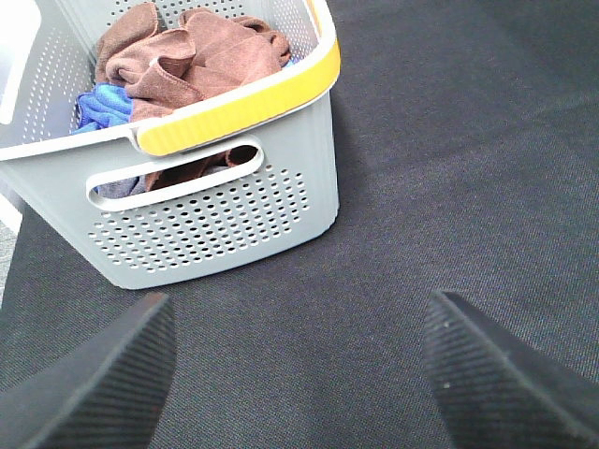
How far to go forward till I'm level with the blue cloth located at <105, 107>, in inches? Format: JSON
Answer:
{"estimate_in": 15.2}
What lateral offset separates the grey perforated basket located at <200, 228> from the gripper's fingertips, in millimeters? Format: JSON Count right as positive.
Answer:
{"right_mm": -75}
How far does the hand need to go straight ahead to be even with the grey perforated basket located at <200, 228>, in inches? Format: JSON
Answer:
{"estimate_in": 9.5}
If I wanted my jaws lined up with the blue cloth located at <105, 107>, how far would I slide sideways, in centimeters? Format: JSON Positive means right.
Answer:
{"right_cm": -19.4}
